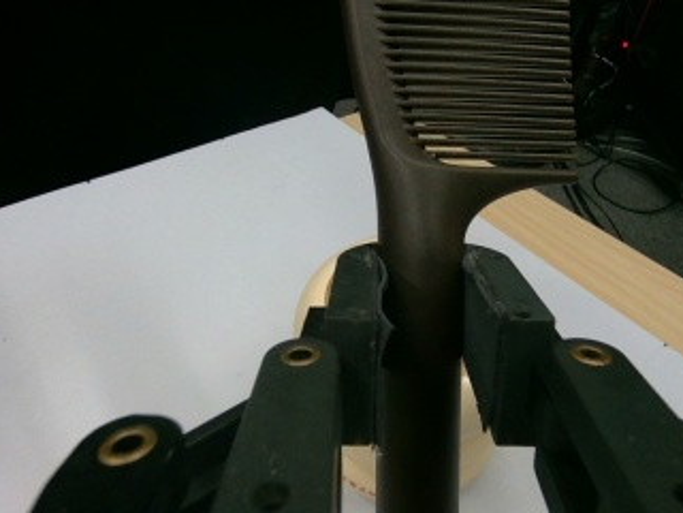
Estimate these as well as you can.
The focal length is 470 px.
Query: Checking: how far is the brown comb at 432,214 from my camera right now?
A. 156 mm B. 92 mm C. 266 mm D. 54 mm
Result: B
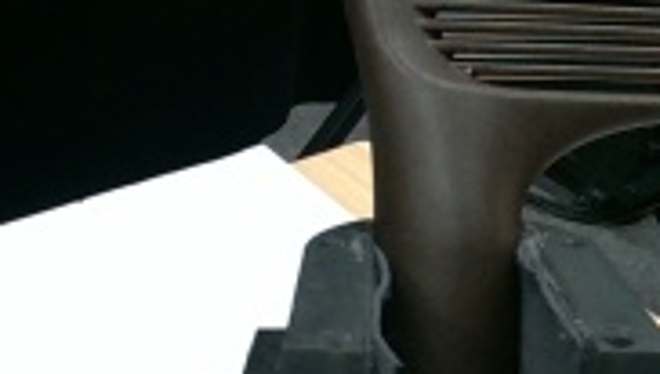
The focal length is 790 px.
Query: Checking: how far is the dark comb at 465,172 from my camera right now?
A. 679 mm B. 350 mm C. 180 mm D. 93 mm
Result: D
